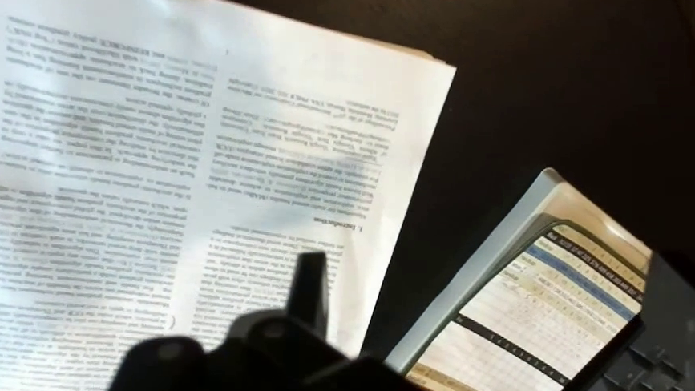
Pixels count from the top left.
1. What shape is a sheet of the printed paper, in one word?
Rectangular.
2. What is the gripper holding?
Nothing that can be seen.
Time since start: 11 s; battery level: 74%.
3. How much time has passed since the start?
11 seconds have passed since the start.
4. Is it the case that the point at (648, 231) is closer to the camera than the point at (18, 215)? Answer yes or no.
no
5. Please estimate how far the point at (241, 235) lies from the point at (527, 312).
approx. 167 millimeters
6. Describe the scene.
Printed pages with two columns of text lie upside down on a dark surface. To the lower right is a pale-edged object with a printed chart or table on it, next to something dark. Dark, blurry gripper parts show at the bottom edge.
